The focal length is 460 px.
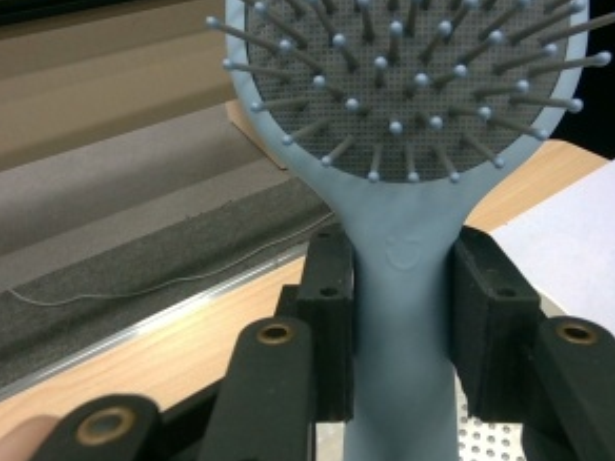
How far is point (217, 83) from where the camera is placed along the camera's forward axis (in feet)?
4.962

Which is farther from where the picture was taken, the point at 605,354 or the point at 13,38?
the point at 13,38

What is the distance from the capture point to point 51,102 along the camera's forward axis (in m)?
1.304

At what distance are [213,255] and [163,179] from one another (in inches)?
21.38

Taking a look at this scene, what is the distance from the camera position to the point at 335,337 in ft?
0.256

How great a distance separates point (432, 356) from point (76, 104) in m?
1.455

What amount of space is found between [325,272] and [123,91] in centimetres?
145.9

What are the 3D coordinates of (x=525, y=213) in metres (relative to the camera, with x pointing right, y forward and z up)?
(0.212, 0.422, 0.016)

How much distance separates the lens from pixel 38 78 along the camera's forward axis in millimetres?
1260

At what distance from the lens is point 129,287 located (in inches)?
55.56

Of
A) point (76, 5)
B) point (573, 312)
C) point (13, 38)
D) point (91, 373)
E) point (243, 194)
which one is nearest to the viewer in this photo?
point (573, 312)

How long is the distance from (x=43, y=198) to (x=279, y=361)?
204.4cm

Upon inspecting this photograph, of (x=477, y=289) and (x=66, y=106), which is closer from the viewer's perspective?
(x=477, y=289)

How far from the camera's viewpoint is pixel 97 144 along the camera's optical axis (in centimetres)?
214.9

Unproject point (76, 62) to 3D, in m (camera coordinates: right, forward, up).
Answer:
(-0.604, 1.281, 0.447)

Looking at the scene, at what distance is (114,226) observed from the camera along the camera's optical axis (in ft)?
5.439

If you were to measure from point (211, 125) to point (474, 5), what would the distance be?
7.224 ft

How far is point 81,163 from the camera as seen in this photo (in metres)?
2.030

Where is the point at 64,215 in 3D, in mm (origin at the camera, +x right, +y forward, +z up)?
(-862, 1742, 53)

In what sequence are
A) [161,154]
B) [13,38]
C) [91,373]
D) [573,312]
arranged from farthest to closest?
[161,154] > [13,38] > [91,373] > [573,312]

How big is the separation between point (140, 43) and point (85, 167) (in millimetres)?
851

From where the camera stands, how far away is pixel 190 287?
1385 mm

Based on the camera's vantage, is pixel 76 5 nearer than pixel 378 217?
No
